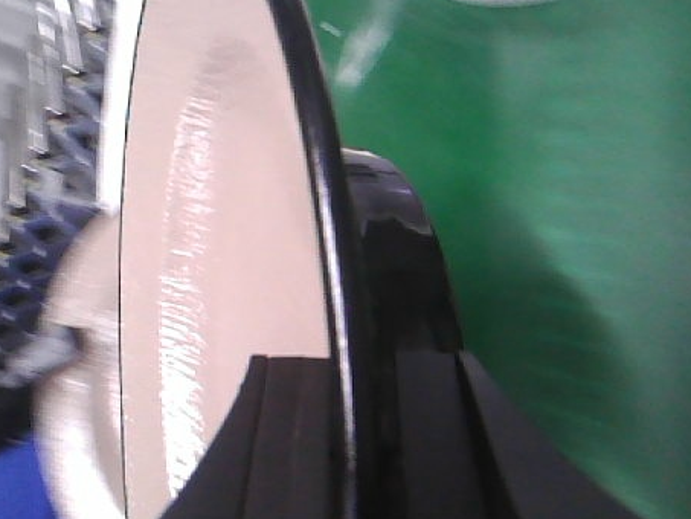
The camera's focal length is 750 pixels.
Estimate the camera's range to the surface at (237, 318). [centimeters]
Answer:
Estimated at 22.8 cm.
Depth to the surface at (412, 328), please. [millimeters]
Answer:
About 131 mm from the camera.
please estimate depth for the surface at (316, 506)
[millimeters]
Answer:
It's roughly 87 mm from the lens.
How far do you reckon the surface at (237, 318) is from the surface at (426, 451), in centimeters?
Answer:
roughly 13.8 cm
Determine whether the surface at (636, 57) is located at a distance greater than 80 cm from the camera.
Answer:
no
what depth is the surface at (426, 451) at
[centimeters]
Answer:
Looks like 9.7 cm.
